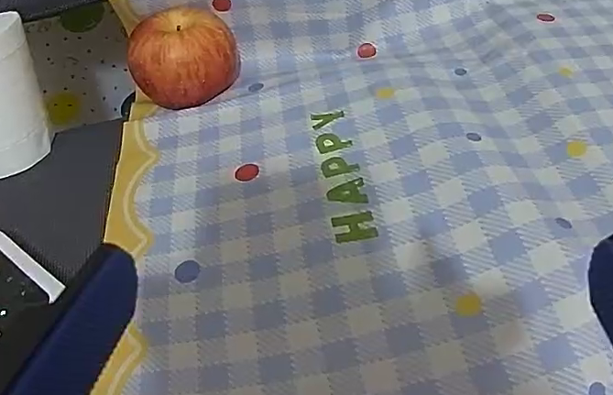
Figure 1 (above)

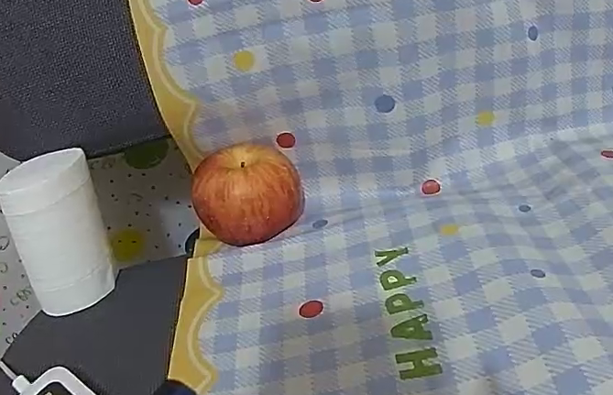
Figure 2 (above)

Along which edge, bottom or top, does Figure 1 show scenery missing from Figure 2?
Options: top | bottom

bottom

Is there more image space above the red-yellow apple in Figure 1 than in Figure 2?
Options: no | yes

no

